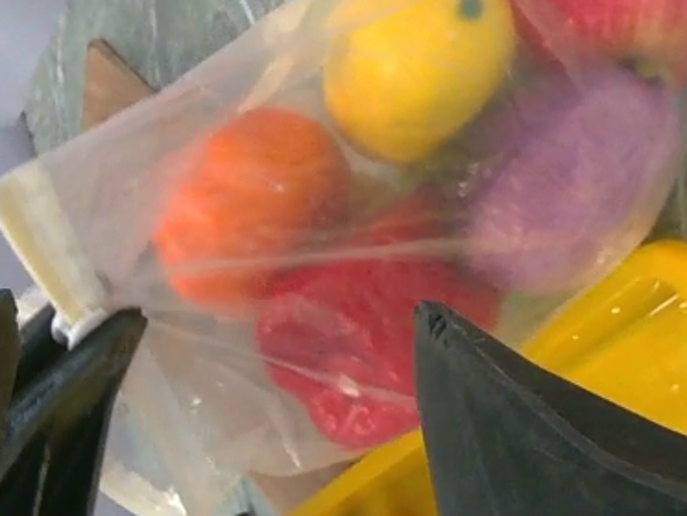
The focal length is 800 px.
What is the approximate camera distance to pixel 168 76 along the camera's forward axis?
63.9cm

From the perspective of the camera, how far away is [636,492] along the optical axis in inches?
2.65

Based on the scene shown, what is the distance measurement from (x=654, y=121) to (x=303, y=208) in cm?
11.1

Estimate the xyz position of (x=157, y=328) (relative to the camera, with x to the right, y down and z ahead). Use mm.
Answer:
(-54, 20, 227)

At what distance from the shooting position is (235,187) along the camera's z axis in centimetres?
20.9

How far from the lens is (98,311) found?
0.213 meters

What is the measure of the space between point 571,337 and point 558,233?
0.324 ft

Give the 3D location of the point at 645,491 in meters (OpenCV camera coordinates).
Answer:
(0.023, 0.018, 0.066)

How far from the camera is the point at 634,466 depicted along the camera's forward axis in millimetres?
76

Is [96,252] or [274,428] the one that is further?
[274,428]

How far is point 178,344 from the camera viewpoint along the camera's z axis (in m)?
0.231

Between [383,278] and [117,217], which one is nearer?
[117,217]

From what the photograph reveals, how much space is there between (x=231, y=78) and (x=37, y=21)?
2.187 ft

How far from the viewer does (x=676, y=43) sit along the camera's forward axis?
0.802ft

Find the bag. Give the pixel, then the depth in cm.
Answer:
[370,137], 22.5 cm

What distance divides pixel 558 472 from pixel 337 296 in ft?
0.514

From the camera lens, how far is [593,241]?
252mm

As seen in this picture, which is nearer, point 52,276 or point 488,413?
point 488,413
